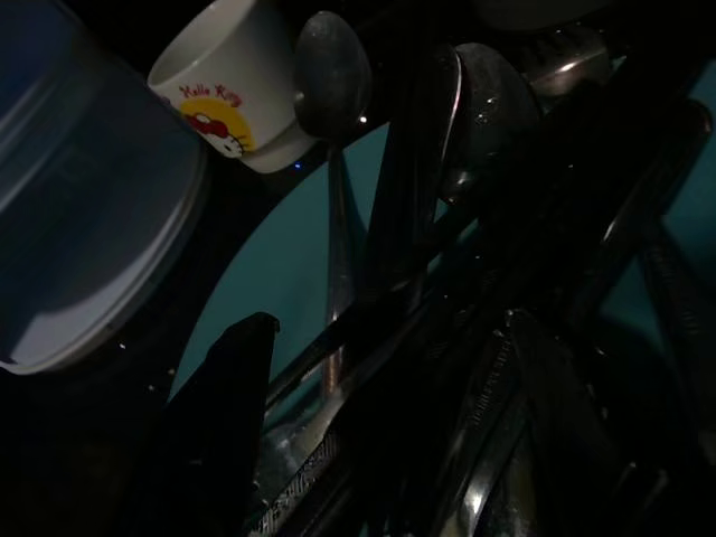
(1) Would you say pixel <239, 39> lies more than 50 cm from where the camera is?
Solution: No.
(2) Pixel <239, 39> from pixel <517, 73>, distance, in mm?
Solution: Roughly 136 mm.
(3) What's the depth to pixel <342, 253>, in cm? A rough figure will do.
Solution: Roughly 16 cm.
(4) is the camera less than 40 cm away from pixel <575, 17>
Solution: Yes.
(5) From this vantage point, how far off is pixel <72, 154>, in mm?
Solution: Roughly 247 mm.
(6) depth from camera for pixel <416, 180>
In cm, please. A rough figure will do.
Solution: Roughly 14 cm.
